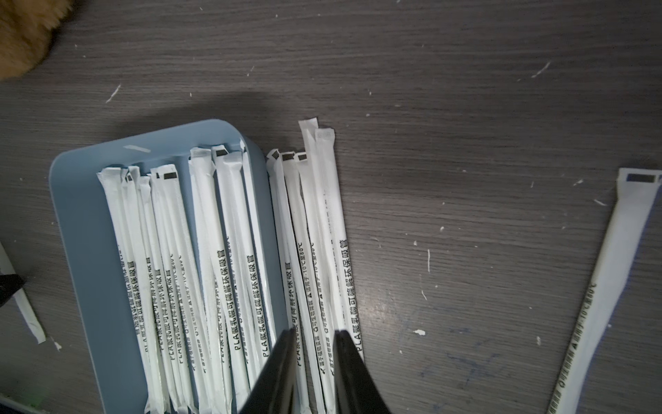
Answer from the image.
(1) Does the point at (404, 267) fall at a range of less than 0.4 meters from the camera? (yes/no)
Solution: yes
(2) What's the z-distance of the point at (180, 277) from the camera? [m] Leave out the unit.
Solution: 0.22
(3) What's the camera depth reading for the point at (157, 344)? [m] Leave out the unit.
Solution: 0.24
(4) depth of the point at (415, 150)
[m] Leave out the unit.
Solution: 0.17
(5) What is the true 3D distance from the point at (404, 267) to the point at (180, 277)? [m] Leave out the unit.
Solution: 0.20
(6) Distance of the point at (281, 307) from the lens? [m] Leave out the unit.
Solution: 0.20
